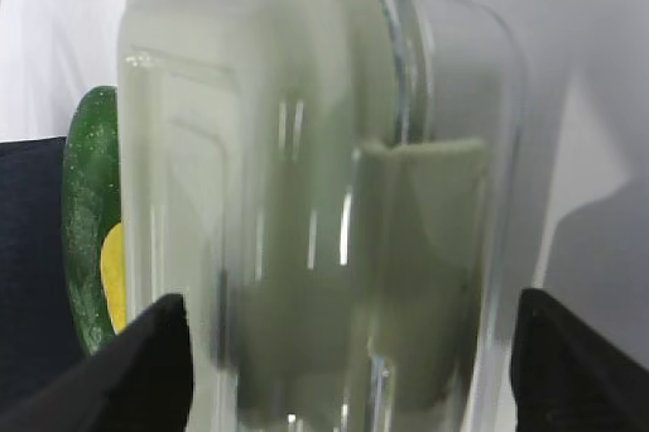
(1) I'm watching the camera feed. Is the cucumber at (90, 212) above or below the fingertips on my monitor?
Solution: above
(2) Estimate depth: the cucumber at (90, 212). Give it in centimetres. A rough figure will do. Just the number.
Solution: 30
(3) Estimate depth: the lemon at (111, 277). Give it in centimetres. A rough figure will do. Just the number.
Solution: 25
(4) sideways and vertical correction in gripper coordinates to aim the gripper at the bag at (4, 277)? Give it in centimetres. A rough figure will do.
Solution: 20 to the left, 12 down
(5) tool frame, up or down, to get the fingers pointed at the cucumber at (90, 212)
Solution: down
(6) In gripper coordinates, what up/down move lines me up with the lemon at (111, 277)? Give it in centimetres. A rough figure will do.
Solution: 6 down
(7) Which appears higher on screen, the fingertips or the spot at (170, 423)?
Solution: the fingertips
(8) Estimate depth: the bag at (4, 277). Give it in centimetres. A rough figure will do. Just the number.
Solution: 37
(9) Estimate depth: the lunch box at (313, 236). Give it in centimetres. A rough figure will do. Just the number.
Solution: 9
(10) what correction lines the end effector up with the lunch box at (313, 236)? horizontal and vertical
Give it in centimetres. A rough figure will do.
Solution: 1 to the left, 3 up
